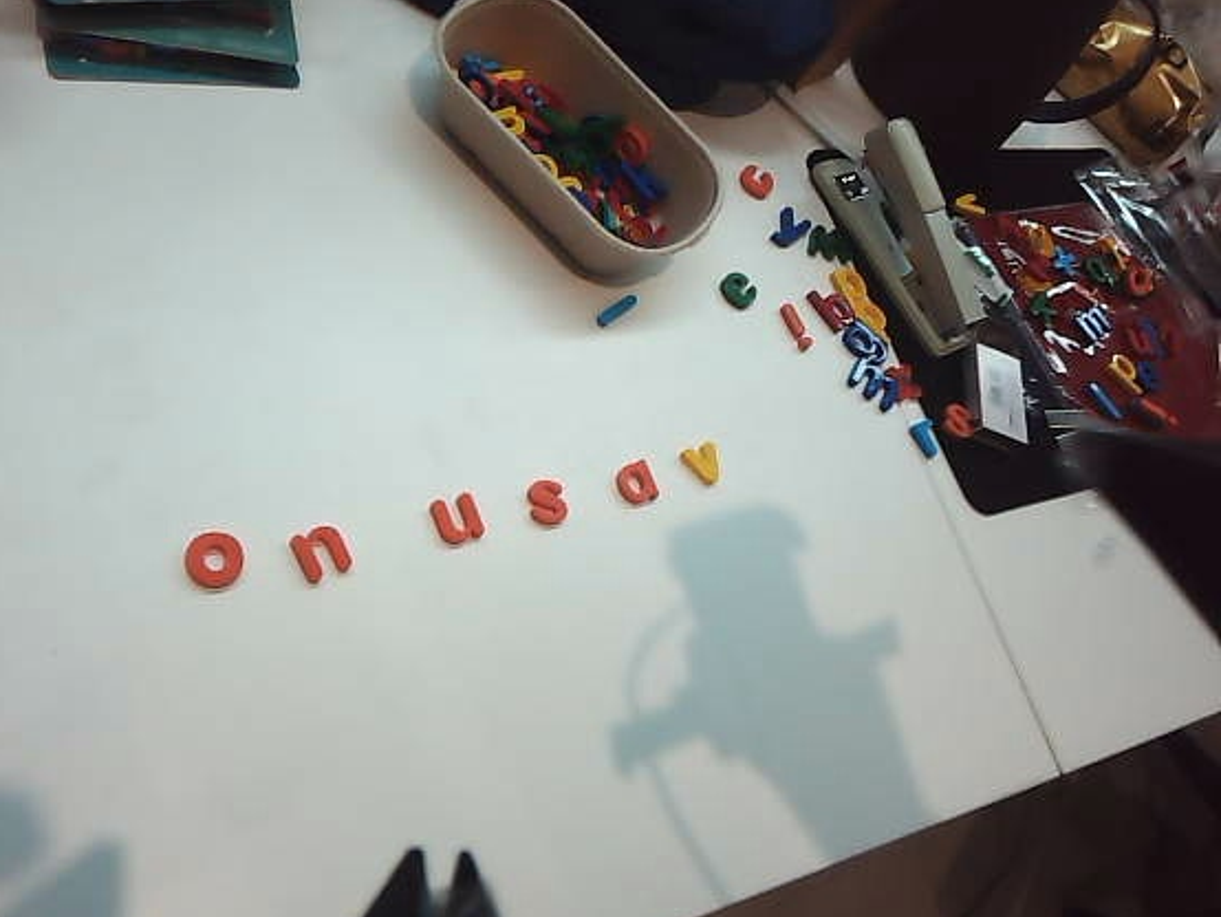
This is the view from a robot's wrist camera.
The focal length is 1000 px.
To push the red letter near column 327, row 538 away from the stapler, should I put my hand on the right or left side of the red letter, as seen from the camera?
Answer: right
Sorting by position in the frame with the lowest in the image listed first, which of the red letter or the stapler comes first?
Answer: the red letter
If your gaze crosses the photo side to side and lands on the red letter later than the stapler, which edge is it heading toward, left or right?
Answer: left
